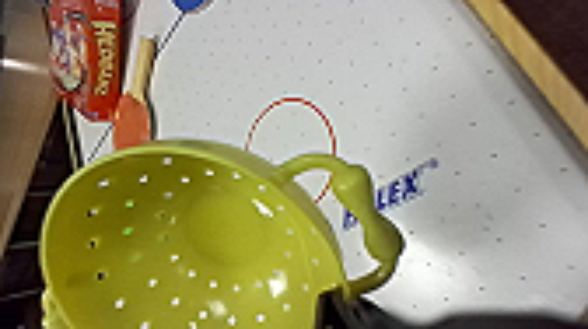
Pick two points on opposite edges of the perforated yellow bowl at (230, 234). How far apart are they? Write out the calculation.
Physical size ≈ 15.1 cm
Edge pixels: (43, 234), (397, 234)
Size in pixels = 397 - 43 = 354 px
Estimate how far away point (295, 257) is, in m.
0.147
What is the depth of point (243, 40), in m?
0.393
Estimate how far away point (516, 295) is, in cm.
21.0
